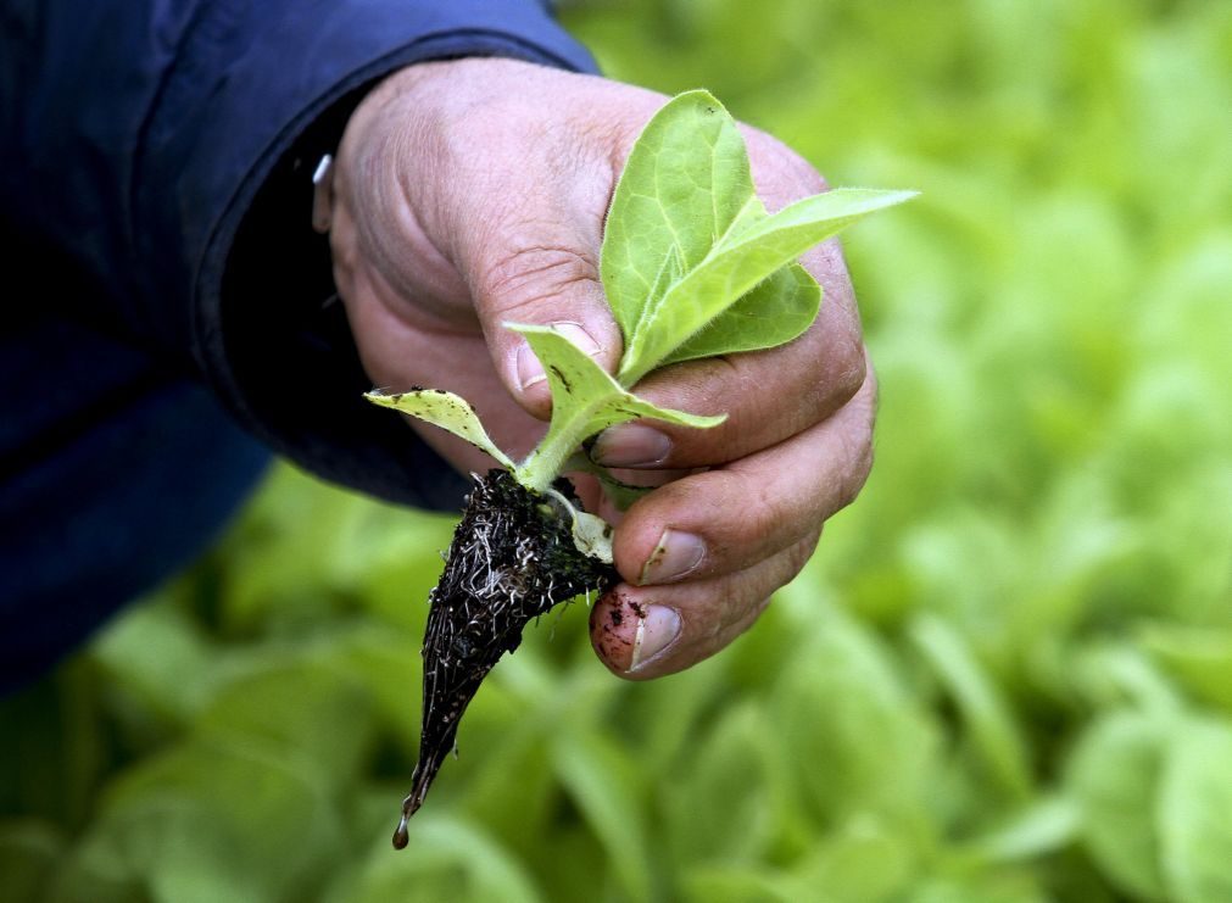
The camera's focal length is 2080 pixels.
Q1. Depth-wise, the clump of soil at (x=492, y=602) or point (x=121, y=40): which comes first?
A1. the clump of soil at (x=492, y=602)

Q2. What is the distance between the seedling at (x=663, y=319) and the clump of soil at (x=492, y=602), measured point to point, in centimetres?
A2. 6.4cm

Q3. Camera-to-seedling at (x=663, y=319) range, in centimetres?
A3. 37.0cm

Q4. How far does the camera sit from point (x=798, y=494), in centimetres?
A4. 38.9cm

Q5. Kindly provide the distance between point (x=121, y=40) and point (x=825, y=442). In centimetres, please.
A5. 19.6cm

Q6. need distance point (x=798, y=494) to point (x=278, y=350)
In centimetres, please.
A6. 14.5cm

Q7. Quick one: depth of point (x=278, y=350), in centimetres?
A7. 47.6cm

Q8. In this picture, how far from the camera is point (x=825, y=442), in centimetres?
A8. 39.7cm

